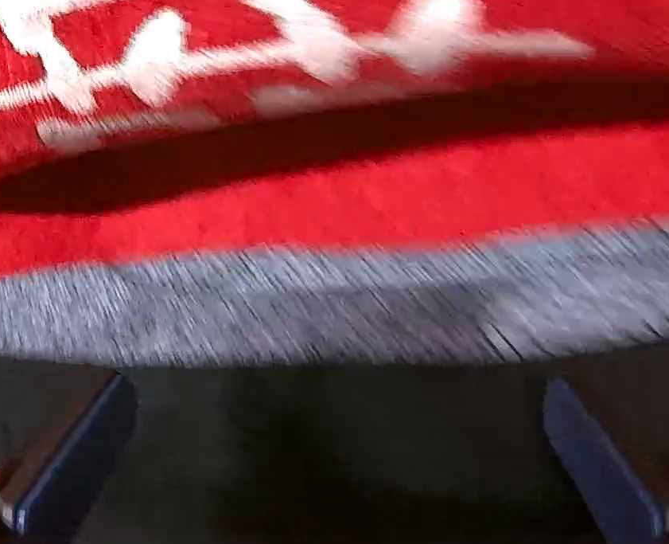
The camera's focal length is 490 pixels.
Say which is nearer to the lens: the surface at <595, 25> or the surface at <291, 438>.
the surface at <595, 25>
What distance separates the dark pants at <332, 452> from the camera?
approximately 12.5 centimetres
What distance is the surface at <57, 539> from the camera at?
approximately 7.4 centimetres
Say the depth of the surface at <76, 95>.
approximately 8.6 centimetres
